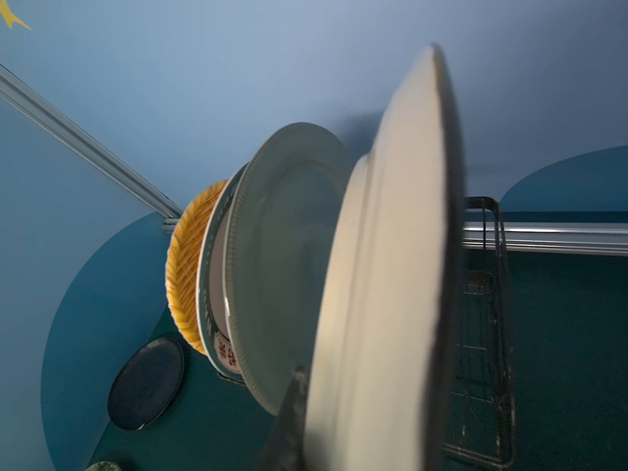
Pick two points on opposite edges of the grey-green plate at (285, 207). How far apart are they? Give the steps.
Real span ≈ 17.4 cm
Edge pixels: (248, 388), (306, 123)
Span in the image = √((306 − 248)² + (388 − 123)²) = 271 px
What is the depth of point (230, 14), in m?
0.312
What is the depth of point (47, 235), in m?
0.576
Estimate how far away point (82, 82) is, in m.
0.476
